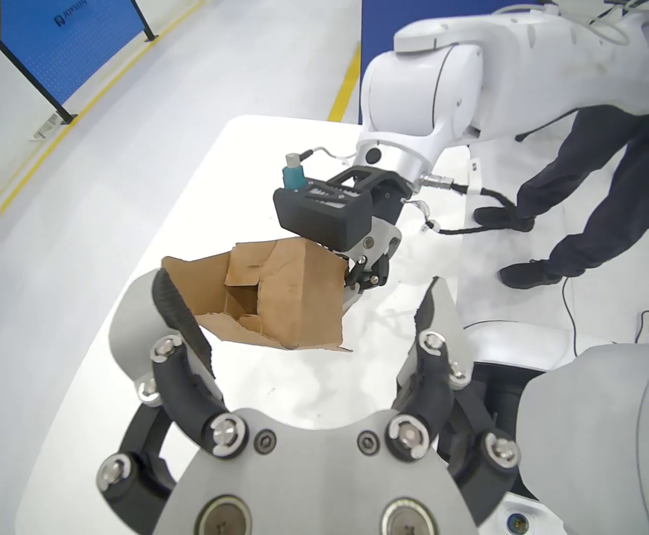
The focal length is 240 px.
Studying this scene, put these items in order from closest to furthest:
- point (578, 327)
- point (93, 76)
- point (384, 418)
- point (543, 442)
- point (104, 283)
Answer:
point (384, 418) → point (543, 442) → point (578, 327) → point (104, 283) → point (93, 76)

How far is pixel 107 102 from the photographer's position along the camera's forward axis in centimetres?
204.5

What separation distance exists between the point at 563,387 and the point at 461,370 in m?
0.300

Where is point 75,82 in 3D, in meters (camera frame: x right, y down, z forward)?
(-2.135, -1.695, 1.918)

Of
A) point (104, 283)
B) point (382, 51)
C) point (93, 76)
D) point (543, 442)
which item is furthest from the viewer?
point (93, 76)

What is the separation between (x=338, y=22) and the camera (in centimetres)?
215.5

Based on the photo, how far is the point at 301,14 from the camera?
89.99 inches

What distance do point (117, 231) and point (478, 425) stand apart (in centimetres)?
184.5

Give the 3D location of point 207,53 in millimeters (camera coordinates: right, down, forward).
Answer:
(-1029, -2087, 2176)

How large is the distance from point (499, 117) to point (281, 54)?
2545mm

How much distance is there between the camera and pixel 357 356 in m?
0.372

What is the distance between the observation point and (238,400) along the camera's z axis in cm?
36.5

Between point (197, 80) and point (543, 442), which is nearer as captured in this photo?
point (543, 442)

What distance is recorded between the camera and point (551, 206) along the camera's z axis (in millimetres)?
928

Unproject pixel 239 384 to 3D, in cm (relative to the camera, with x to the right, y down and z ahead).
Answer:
(-11.9, 17.3, 37.4)

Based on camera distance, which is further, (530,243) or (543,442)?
(530,243)

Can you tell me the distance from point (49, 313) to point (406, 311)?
181.0cm

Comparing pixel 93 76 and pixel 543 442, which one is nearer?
pixel 543 442

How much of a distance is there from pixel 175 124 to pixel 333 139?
6.032 feet

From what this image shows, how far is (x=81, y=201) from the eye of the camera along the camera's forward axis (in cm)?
154.7

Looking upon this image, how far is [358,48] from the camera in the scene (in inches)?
75.89

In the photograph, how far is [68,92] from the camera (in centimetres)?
189.7

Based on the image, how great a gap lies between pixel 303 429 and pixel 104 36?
11.782 feet
